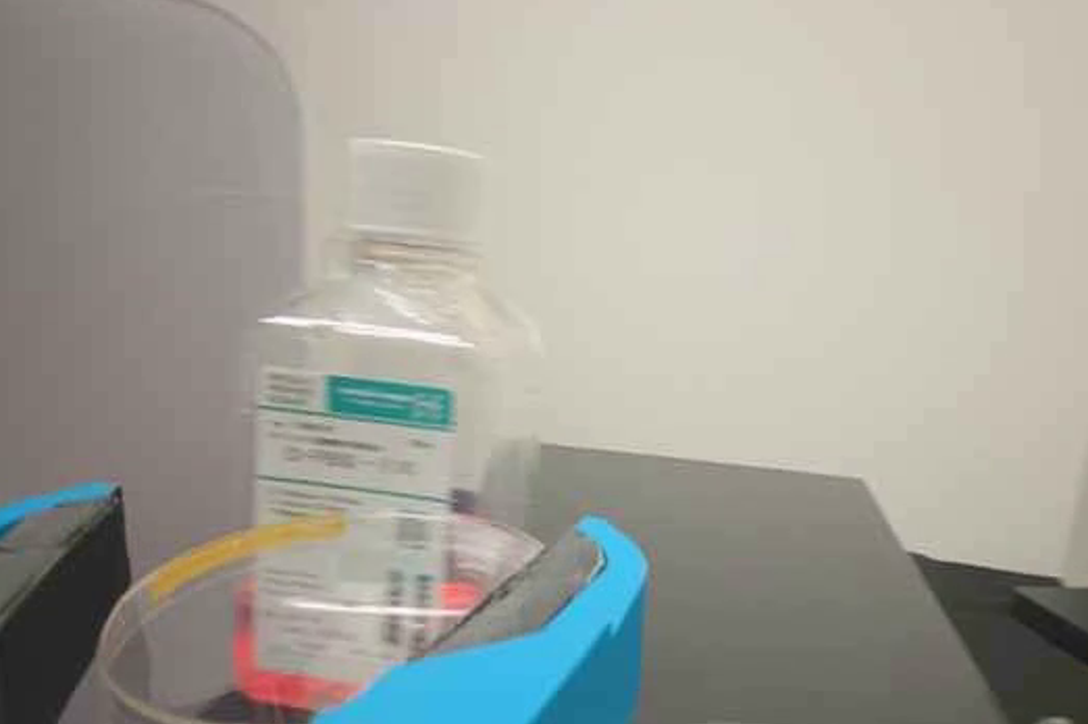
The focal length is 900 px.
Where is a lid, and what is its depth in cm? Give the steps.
Position in the image: (412, 192)
Opposite edges: (350, 187), (476, 199)
Span in pixels = √((476 − 350)² + (199 − 187)²) = 127 px
Actual span ≈ 3.5 cm
Depth = focal length × actual span / span in pixels = 900 × 3.5 / 127 = 24.8 cm
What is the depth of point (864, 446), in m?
1.05
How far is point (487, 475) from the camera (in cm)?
26.2
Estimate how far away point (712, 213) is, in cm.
100.9
